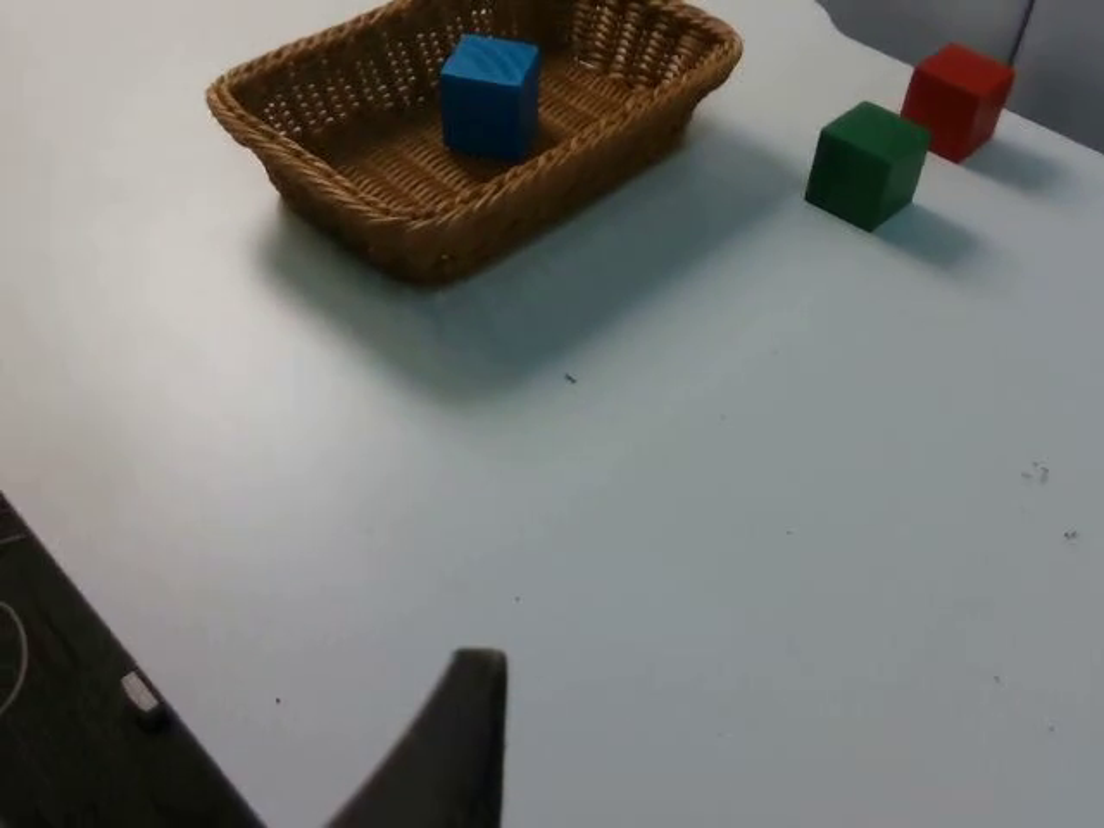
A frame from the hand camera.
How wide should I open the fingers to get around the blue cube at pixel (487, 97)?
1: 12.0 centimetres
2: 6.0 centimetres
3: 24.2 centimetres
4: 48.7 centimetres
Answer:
2
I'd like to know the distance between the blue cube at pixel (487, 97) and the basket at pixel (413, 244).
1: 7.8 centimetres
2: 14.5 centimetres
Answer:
2
